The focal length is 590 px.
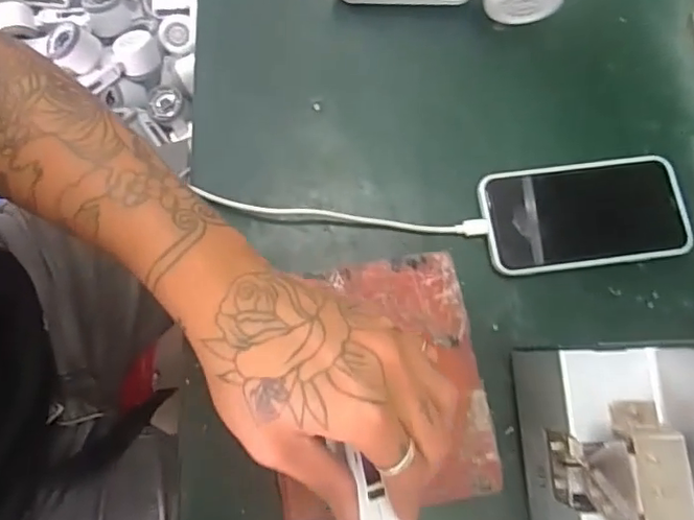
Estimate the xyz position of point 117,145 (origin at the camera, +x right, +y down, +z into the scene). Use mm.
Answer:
(-124, -62, 304)

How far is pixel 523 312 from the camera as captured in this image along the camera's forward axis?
1.412 feet

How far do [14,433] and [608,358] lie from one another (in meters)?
0.388

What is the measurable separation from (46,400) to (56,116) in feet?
0.957

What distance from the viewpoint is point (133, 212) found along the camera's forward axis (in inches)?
11.24

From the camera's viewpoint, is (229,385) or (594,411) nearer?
(229,385)

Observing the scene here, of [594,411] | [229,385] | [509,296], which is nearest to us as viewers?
[229,385]

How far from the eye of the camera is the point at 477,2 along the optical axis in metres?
0.455

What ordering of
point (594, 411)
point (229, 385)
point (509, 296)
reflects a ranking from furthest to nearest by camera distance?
1. point (509, 296)
2. point (594, 411)
3. point (229, 385)

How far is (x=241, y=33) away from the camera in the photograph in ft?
1.486

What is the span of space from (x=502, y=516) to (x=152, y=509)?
307mm

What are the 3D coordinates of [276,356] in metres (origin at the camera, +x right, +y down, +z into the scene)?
(-0.033, 0.042, 0.271)

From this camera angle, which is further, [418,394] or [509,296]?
[509,296]

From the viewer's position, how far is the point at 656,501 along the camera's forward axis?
31.6cm

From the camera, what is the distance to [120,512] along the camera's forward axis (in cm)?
53.1

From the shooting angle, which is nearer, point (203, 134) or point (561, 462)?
point (561, 462)

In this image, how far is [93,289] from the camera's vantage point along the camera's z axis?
541 mm

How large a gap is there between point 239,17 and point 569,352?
1.120 ft

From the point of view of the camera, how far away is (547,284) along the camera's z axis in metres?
0.432

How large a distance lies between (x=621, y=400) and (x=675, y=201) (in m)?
0.179

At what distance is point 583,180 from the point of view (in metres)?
0.440

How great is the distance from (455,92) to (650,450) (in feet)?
0.895

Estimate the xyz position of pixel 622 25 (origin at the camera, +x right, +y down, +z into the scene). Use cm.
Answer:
(22.4, -19.3, 47.7)
